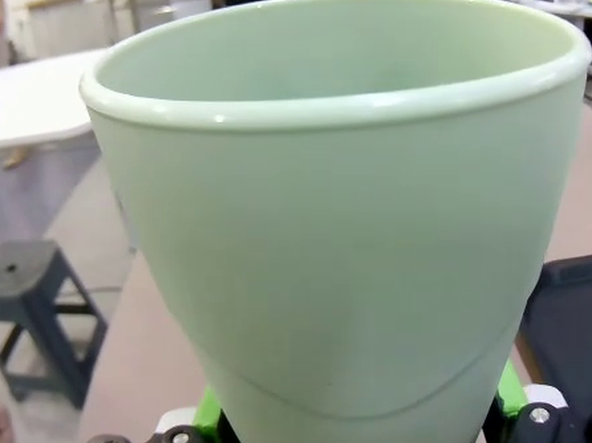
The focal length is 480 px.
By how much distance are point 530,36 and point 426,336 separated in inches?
2.31

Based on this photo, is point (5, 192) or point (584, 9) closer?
point (584, 9)

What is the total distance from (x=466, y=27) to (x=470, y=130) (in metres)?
0.058

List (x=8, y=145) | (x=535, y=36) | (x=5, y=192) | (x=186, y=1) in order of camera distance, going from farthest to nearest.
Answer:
(x=186, y=1), (x=5, y=192), (x=8, y=145), (x=535, y=36)

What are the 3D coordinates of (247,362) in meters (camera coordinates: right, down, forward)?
(-0.008, 0.022, 0.072)

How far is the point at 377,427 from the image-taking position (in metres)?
0.078

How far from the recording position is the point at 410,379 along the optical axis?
7.0cm

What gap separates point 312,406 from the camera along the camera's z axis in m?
0.075

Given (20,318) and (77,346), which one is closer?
(20,318)

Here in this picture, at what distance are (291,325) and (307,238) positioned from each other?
1.5cm

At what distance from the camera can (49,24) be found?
3305 millimetres

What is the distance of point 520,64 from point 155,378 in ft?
0.940

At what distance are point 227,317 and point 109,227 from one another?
2.224 meters

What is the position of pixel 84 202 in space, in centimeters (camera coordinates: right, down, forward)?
(-108.8, -8.7, 232.4)

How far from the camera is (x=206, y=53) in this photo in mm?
100

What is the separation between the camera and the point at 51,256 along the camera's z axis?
1218mm

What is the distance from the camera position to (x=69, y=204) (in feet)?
7.619

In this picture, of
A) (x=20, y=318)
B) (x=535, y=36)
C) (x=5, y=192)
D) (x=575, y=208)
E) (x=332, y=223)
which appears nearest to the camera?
(x=332, y=223)

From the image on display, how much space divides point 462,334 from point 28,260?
1.374 meters

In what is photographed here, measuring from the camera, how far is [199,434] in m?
0.099

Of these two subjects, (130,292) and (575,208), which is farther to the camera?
(575,208)

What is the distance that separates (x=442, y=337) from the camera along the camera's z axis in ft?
0.216

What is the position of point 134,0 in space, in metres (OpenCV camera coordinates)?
(-1.210, -1.596, 3.165)
